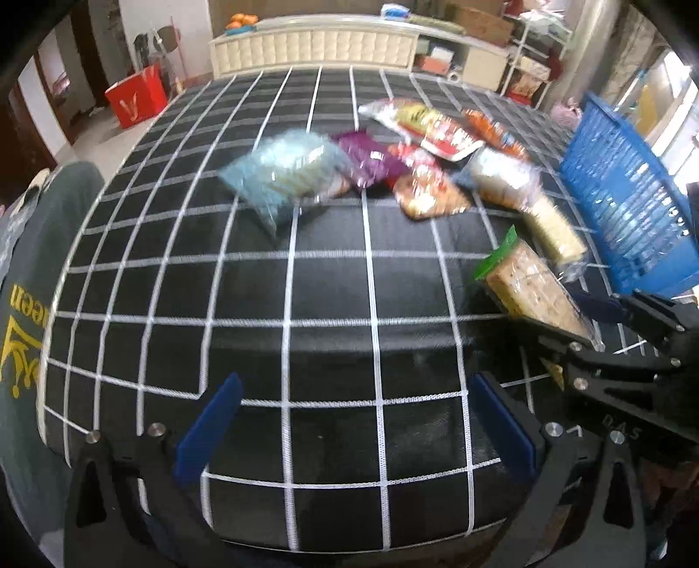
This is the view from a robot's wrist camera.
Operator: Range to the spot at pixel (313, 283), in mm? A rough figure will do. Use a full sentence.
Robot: In this image, the depth of the spot at pixel (313, 283) is roughly 165 mm.
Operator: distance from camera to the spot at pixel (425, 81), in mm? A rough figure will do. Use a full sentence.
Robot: The spot at pixel (425, 81) has a depth from the camera of 334 mm.
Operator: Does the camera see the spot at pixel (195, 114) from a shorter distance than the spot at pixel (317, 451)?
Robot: no
